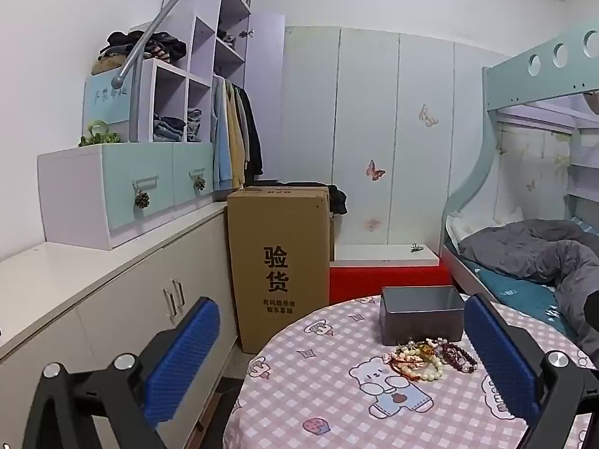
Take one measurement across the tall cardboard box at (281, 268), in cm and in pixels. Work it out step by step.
Real size: about 44.5 cm
Opposite edges: (232, 271), (329, 267)
Apparent size = sqrt((329 - 232)^2 + (271 - 267)^2) = 97 px
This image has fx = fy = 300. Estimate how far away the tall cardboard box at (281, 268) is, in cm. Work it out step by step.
Depth = focal length * real size / apparent size = 300 * 44.5 / 97 = 137.6 cm
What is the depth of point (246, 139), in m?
1.570
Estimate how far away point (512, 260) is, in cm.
137.8
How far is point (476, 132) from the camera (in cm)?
188.8
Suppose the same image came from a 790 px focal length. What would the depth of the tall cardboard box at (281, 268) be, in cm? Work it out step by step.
Depth = focal length * real size / apparent size = 790 * 44.5 / 97 = 362.4 cm
